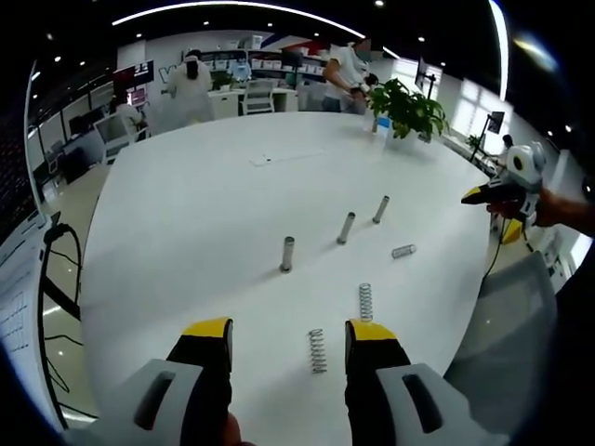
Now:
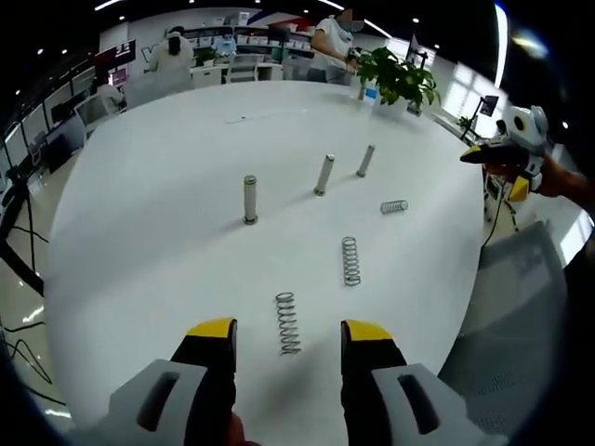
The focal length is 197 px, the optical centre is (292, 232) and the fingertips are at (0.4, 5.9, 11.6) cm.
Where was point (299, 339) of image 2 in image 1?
[325, 363]
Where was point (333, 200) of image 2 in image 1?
[352, 247]
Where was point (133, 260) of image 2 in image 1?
[178, 300]
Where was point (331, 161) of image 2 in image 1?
[352, 215]
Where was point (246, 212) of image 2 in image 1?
[283, 262]
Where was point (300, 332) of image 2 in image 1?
[327, 357]
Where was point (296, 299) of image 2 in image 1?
[323, 333]
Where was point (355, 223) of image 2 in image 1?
[370, 269]
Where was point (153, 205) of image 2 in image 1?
[192, 250]
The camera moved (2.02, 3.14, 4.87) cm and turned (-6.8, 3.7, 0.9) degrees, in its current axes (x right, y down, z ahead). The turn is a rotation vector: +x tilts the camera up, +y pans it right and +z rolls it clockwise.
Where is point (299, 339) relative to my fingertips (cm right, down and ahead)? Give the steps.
In image 1: (325, 363)
Lens distortion: too large to triangulate
Depth by eye ≈ 14.5 cm
Right of the camera ≈ 0.5 cm
Down from the camera ≈ 8.8 cm
From the fingertips = (right, down, depth) − fingertips = (0.5, 8.8, 14.5) − (0.4, 5.9, 11.6) = (0.1, 2.9, 2.9) cm
If I closed now, would that point be between the fingertips? no
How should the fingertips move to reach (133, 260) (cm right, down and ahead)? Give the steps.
In image 1: (178, 300)
Lens distortion: too large to triangulate
Depth by eye ≈ 16.0 cm
Right of the camera ≈ -17.2 cm
Down from the camera ≈ 3.1 cm
From the fingertips = (right, down, depth) − fingertips = (-17.2, 3.1, 16.0) − (0.4, 5.9, 11.6) = (-17.6, -2.8, 4.4) cm
If I closed now, would that point be between the fingertips? no
